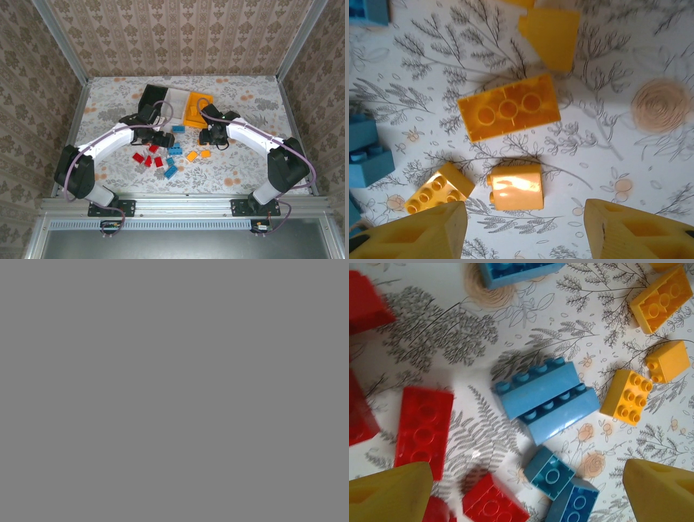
What's nearer the camera in this picture, the studded orange brick seen at [437, 194] or the upside-down orange brick seen at [508, 107]?
Answer: upside-down orange brick
Could you work out the distance between the upside-down orange brick seen at [508, 107] and the studded orange brick seen at [437, 194] (centimetres)? Leave out the unit.
Answer: 8.9
Range to the surface at [655, 69] (centimetres)? Leave out the unit.
Answer: 14.4
How far is the surface at [639, 117] located from the surface at [408, 72] (centimetres)? Leave out the unit.
Answer: 17.8
What is the depth value of the surface at [382, 98] (centimetres)? Leave out the unit.
Answer: 17.1
How far does the surface at [408, 72] lie from the point of view of this shot (centimetres)? Leave out the unit.
Answer: 16.3
How far is the surface at [435, 48] from me, looking through this camera (centimetres)? Leave out the unit.
Answer: 15.6
Say the depth of the surface at [639, 117]. I need it in centimetres. Leave out the unit.
Answer: 15.2
